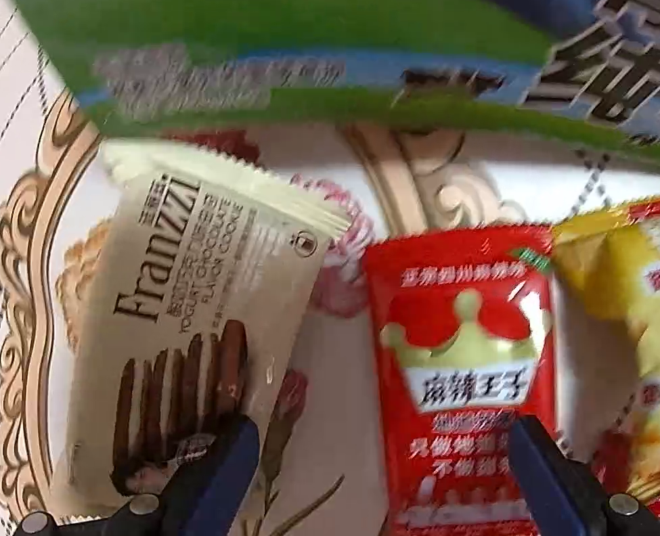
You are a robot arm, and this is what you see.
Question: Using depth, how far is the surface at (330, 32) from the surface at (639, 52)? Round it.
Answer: Around 9 centimeters.

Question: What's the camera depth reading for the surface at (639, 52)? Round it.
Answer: Around 8 centimeters.

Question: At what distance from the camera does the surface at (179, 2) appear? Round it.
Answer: Around 8 centimeters.

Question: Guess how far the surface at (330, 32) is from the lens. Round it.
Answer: Around 10 centimeters.

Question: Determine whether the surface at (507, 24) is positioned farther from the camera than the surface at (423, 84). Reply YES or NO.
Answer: NO.

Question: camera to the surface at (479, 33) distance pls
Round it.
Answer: Around 9 centimeters.

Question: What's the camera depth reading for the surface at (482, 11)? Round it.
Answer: Around 8 centimeters.

